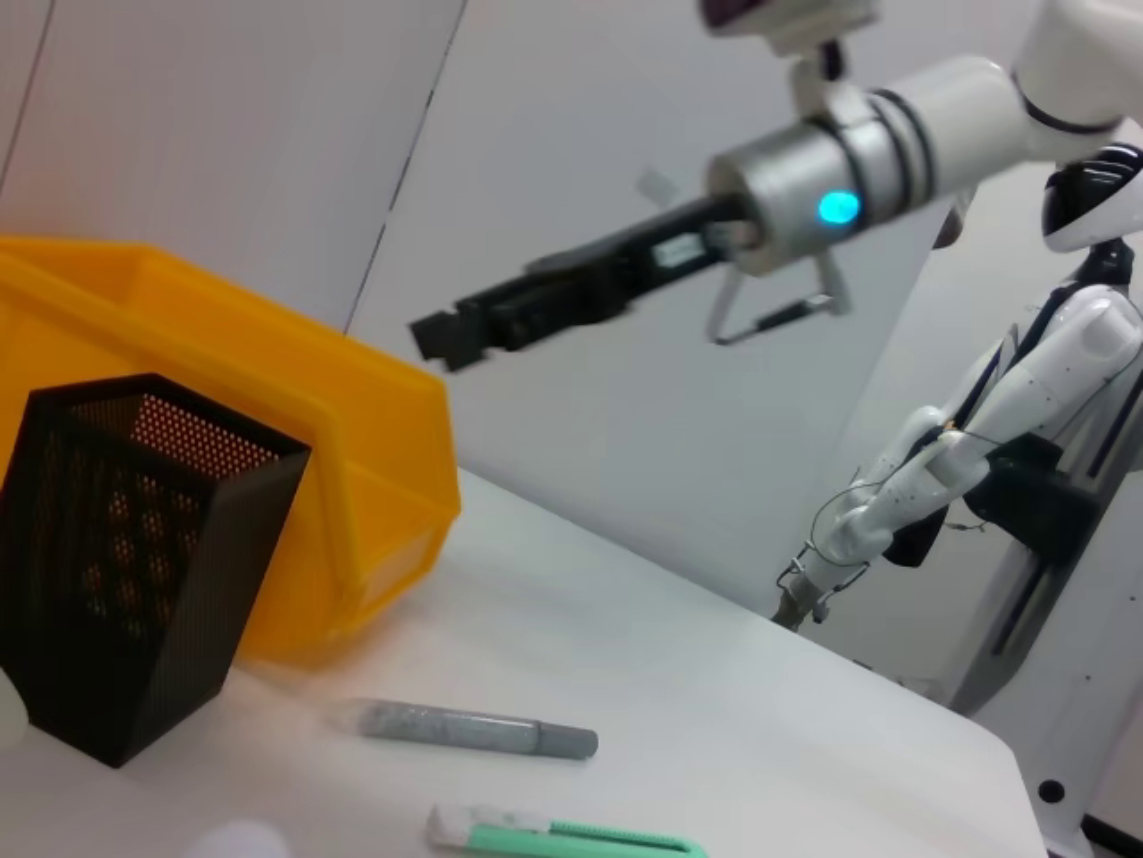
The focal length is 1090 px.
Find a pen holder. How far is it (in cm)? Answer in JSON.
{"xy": [145, 501], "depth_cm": 35.7}
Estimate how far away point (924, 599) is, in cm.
252.2
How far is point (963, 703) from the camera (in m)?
2.051
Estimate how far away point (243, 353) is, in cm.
58.7
